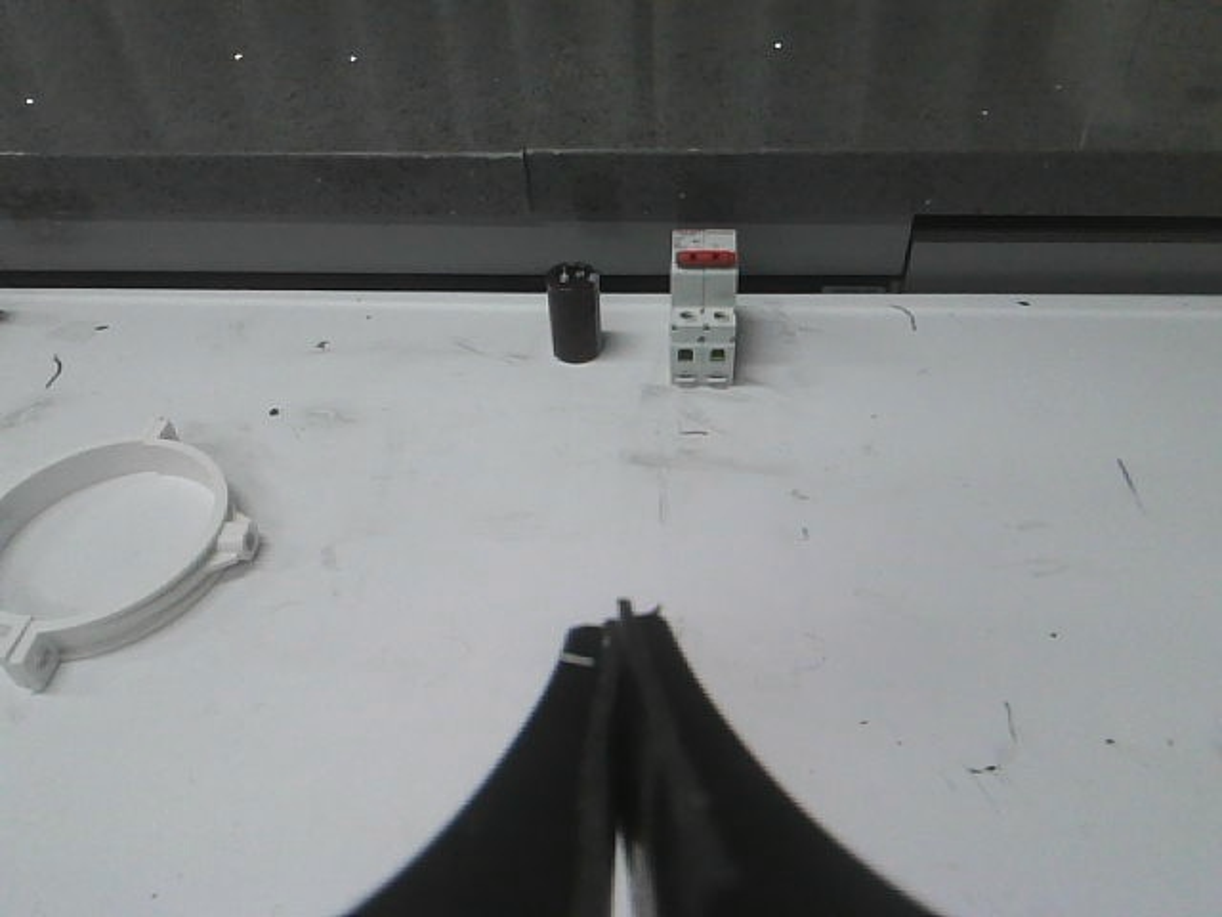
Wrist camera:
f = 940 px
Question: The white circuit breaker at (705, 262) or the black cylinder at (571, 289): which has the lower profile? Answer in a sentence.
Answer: The black cylinder is less tall.

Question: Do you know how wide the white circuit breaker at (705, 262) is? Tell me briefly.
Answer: 0.034 meters wide.

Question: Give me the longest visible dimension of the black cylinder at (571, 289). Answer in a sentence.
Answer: It comes to about 0.056 meters.

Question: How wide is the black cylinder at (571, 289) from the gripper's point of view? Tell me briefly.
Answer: Looks like 0.027 meters.

